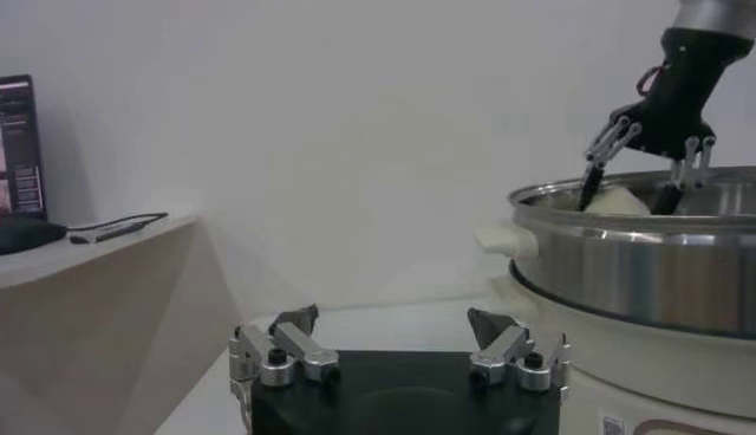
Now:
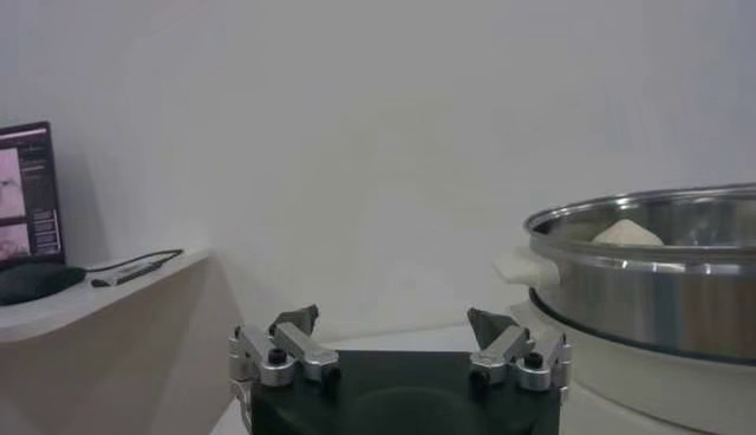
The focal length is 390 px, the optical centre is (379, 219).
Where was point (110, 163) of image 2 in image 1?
[95, 122]
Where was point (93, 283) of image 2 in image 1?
[72, 239]
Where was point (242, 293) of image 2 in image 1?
[228, 261]
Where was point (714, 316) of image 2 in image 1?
[686, 287]
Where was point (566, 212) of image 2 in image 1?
[552, 189]
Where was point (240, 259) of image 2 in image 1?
[226, 226]
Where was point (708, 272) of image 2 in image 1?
[684, 242]
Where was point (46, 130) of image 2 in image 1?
[28, 84]
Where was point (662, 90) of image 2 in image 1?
hidden
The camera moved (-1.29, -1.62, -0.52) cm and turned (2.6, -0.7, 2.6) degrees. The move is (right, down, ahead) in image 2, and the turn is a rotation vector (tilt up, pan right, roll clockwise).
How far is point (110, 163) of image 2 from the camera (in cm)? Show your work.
In image 1: (95, 122)
Lens distortion: small
Without the rotation = (95, 122) rotated by (-2.6, 0.7, -2.6) degrees = (101, 154)
Parallax in x = 101 - 110 = -9 px, too small to triangulate
Estimated depth ≈ 72.5 cm
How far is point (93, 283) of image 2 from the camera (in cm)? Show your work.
In image 1: (72, 239)
Lens distortion: small
Without the rotation = (72, 239) rotated by (-2.6, 0.7, -2.6) degrees = (80, 270)
Parallax in x = 80 - 93 = -13 px
Pixels from centre = 80 - 379 = -299 px
Depth = (focal length * move right - pixels from centre * move ahead) / parallax = (390 * (-1.29) - (-299) * (-0.52)) / (-13) = (-503.1 - 155.48) / (-13) = -658.58 / (-13) = 50.7 cm
